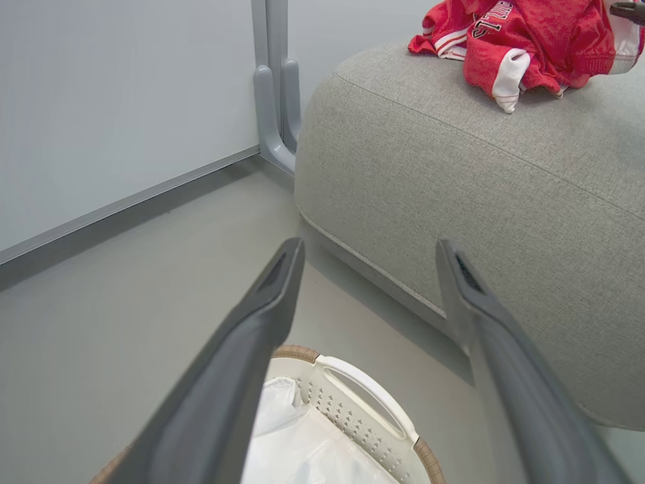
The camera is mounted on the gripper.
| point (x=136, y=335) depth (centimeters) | 49.0 |
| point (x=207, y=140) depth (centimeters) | 63.5 |
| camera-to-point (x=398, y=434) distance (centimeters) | 28.9 |
